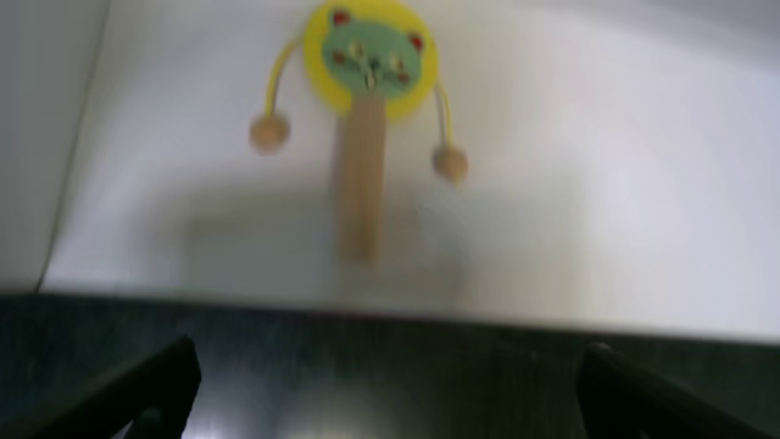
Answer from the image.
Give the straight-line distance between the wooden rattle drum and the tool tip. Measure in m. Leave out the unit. 0.082
